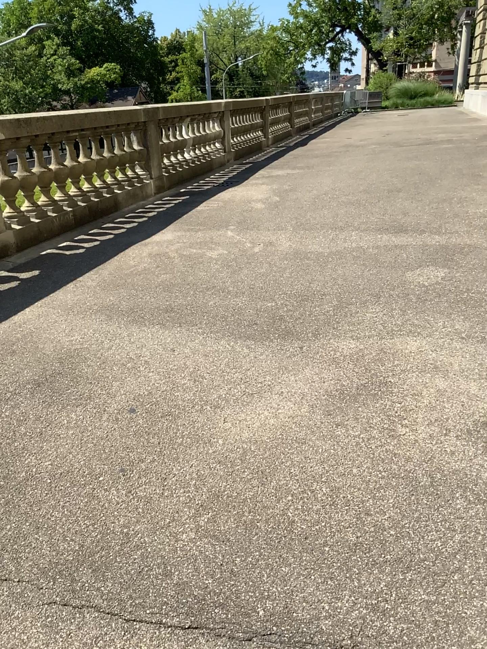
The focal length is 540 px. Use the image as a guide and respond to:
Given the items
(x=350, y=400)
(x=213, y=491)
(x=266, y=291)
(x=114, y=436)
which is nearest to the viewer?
(x=213, y=491)

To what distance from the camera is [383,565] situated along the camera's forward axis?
144 cm

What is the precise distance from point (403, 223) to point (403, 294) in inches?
65.9

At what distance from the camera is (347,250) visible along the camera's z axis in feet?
13.5

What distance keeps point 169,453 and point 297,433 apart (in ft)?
1.55

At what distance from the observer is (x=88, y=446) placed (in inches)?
78.5

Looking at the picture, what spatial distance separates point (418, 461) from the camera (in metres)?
1.83

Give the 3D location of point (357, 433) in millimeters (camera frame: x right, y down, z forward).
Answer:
(425, 428, 1993)

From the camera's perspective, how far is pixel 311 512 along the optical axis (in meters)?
1.63

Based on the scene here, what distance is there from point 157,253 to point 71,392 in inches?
86.2

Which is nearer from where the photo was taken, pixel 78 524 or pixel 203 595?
pixel 203 595

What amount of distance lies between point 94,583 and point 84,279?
2792 millimetres

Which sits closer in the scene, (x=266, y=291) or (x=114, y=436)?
(x=114, y=436)

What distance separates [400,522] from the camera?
5.17ft

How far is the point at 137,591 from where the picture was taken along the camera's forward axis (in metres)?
1.38

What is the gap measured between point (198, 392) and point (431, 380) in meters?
1.00

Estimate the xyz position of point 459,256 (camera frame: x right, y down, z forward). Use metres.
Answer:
(1.55, -0.44, 3.86)

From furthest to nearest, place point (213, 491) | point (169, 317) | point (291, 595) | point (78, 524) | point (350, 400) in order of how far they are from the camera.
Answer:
1. point (169, 317)
2. point (350, 400)
3. point (213, 491)
4. point (78, 524)
5. point (291, 595)

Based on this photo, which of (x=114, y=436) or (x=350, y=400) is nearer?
(x=114, y=436)

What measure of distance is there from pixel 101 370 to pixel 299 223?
9.50 feet

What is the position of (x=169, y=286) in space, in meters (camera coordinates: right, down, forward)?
(-0.49, -0.21, 3.62)

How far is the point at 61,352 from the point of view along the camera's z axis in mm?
2766

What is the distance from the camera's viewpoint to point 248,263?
3961 millimetres
